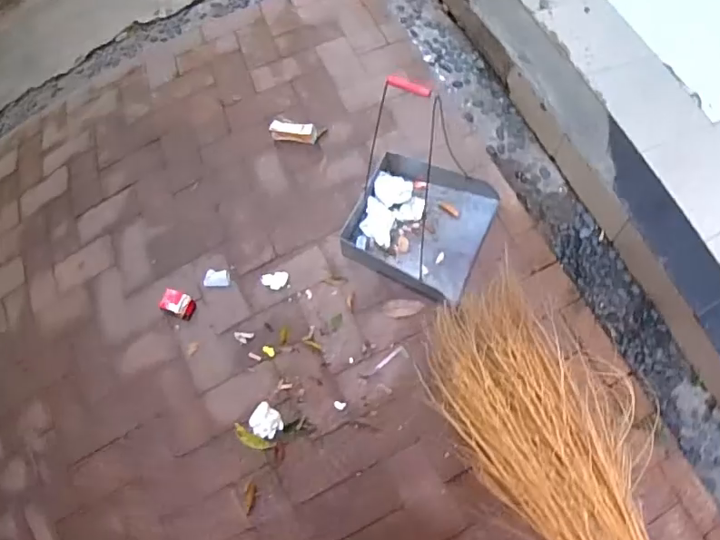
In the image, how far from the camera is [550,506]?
0.525 metres

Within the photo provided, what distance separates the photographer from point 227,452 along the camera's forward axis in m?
1.259

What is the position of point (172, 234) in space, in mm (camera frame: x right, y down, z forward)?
(-522, -94, 1470)

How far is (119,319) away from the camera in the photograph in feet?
4.701

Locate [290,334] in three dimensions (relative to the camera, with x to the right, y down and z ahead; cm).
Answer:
(-17.4, 15.4, 135.8)

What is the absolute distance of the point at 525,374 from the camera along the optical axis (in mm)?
761

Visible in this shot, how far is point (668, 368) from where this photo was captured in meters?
1.218

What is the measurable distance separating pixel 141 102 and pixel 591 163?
1392 millimetres

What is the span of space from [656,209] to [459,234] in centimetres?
50.6

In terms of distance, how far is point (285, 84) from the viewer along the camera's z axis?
66.03 inches

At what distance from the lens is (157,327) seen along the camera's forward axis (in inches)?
54.69

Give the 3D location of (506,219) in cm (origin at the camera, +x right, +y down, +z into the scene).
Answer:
(38.2, -13.2, 142.6)

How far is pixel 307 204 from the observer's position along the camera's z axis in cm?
148.8

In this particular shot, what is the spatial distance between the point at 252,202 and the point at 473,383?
2.950 feet

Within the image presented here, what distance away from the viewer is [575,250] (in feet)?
4.519
